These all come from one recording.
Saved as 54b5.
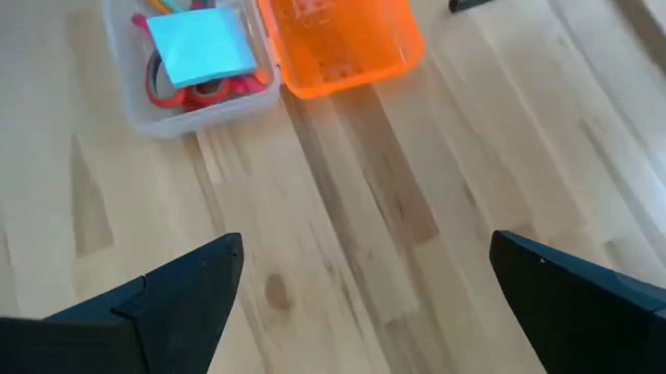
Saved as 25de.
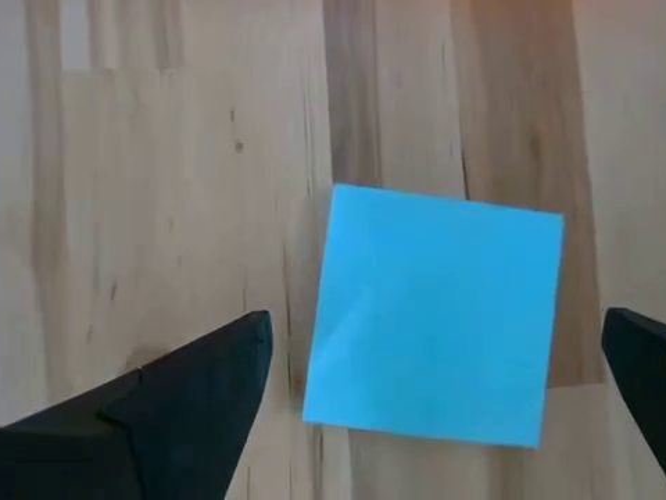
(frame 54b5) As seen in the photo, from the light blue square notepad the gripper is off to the right.
